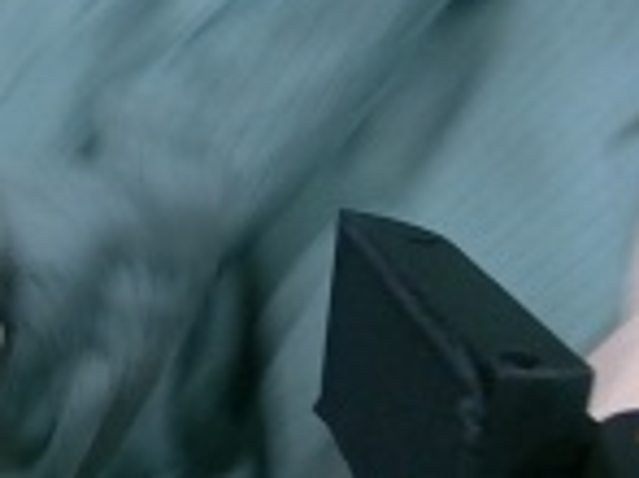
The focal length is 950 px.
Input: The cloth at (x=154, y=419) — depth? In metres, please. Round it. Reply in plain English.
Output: About 0.12 m from the camera.
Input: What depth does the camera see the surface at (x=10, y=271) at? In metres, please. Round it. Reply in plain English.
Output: Maybe 0.13 m.
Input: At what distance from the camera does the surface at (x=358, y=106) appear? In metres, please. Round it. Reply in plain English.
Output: Roughly 0.15 m from the viewpoint.
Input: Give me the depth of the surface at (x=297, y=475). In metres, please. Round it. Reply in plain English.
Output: Depth: 0.12 m.
